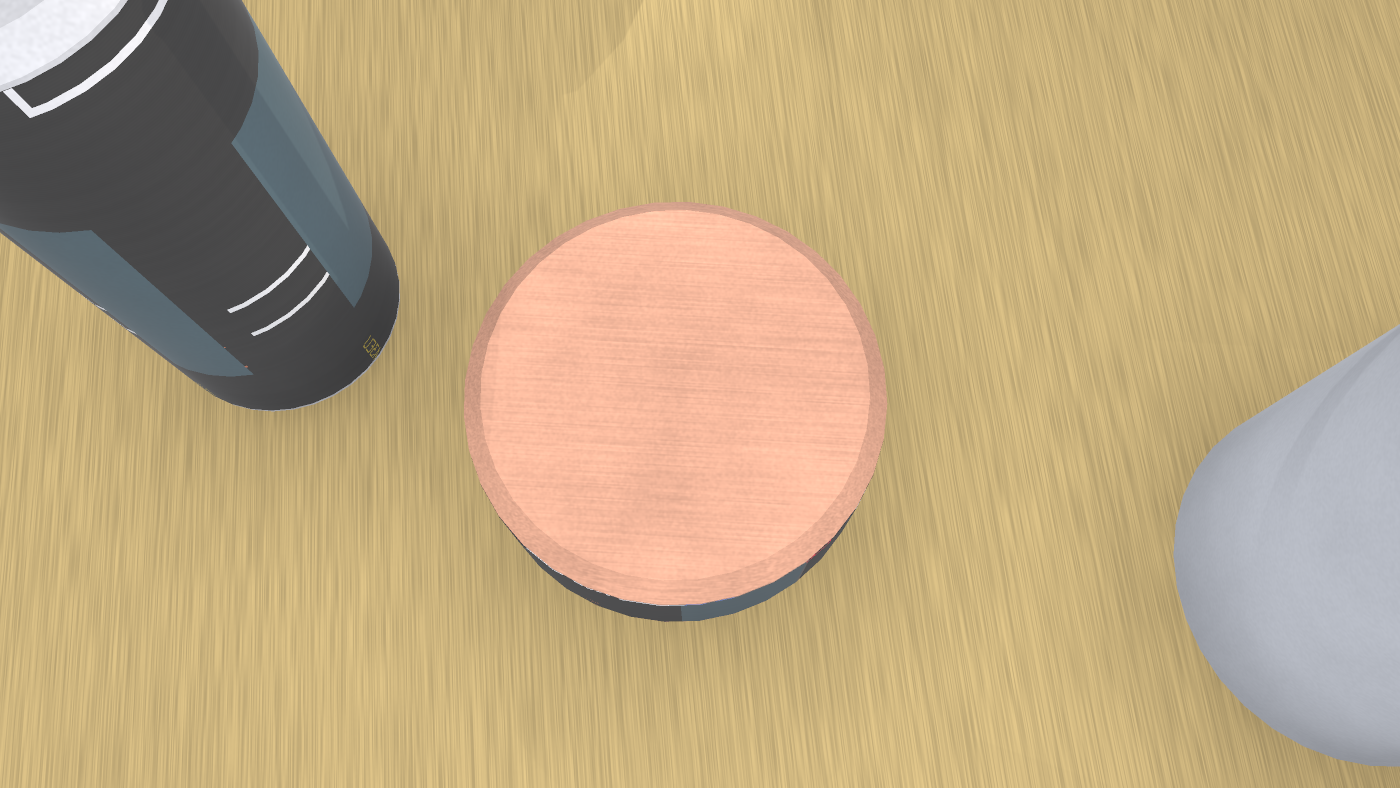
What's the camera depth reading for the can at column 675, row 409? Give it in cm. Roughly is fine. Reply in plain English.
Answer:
The can at column 675, row 409 appears at a camera distance of 23cm.
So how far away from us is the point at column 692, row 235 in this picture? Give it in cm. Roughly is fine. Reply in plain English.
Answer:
The depth at the point at column 692, row 235 is 24cm.
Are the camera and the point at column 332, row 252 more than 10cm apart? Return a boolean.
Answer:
true
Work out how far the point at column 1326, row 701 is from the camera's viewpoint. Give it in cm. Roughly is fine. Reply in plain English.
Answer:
The estimated depth of the point at column 1326, row 701 from the camera is 21cm.
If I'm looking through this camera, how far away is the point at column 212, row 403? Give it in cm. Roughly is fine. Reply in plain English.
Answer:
Relative to the camera, the point at column 212, row 403 sits at a depth of 26cm.
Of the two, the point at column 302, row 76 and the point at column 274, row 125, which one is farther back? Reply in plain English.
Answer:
Of the point at column 302, row 76 and the point at column 274, row 125, the one with the larger depth is the point at column 302, row 76.
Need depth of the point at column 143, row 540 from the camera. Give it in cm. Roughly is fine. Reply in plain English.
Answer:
The range from the camera to the point at column 143, row 540 is 25cm.
